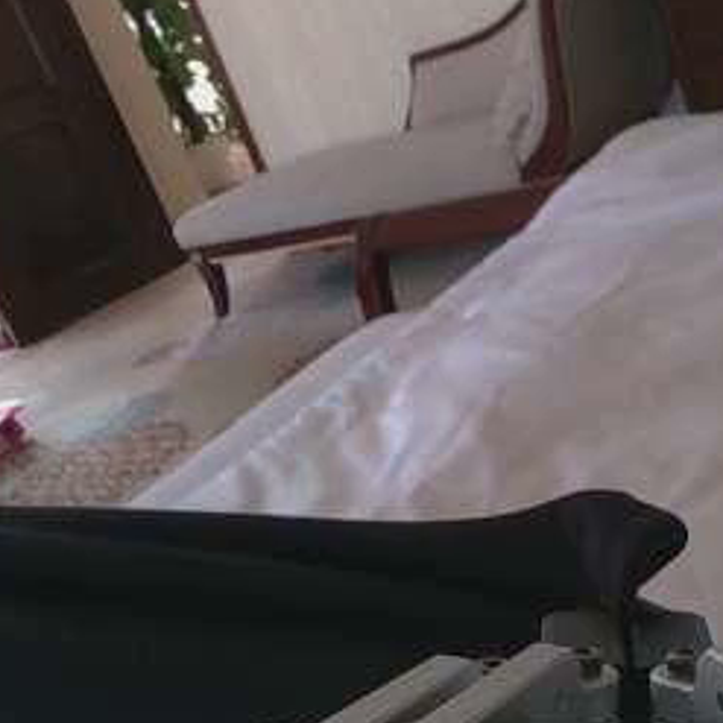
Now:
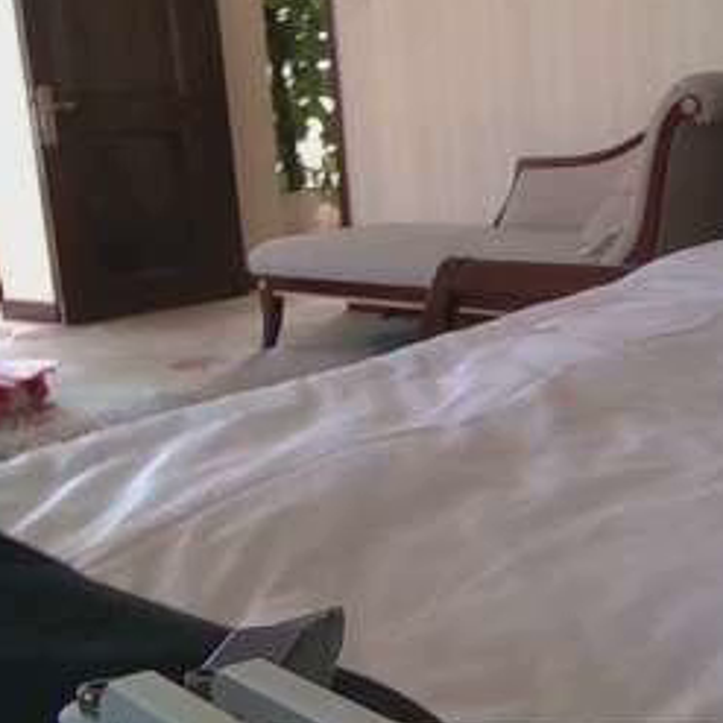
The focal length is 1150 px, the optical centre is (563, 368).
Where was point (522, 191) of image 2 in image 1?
[422, 88]
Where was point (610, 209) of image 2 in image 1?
[514, 88]
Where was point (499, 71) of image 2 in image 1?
out of view
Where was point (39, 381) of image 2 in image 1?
[11, 423]
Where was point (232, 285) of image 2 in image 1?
[169, 257]
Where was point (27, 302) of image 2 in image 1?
out of view
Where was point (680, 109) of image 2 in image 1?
out of view
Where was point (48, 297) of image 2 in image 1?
out of view
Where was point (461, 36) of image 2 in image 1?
out of view
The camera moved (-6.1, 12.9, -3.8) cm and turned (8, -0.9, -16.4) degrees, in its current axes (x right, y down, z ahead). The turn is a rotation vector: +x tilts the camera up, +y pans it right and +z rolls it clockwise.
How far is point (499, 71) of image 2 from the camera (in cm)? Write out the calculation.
Match in image 1: out of view, so can't triangulate
Estimated depth ≈ 426.3 cm
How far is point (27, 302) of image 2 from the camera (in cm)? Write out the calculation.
Match in image 1: out of view, so can't triangulate
Estimated depth ≈ 501.0 cm
